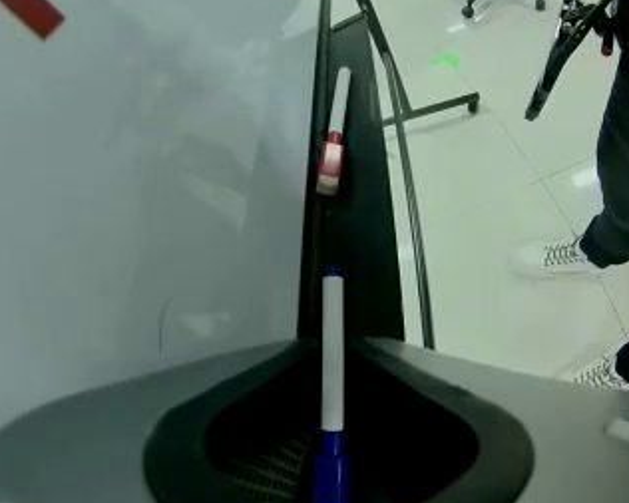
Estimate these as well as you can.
Prompt: Can you measure the black tray at [367, 231] to the white whiteboard marker at [333, 311] in cm? Round it.
Response: 5

Prompt: Would the black tray at [367, 231] be more than 34 cm from the camera in this shot? Return a boolean.
Response: false

Prompt: What distance separates the point at [596, 62] from the point at [301, 305] in cm? Round it.
Response: 173

Prompt: How far is the point at [174, 269] from me, looking through this camera in cm? Round it.
Response: 9

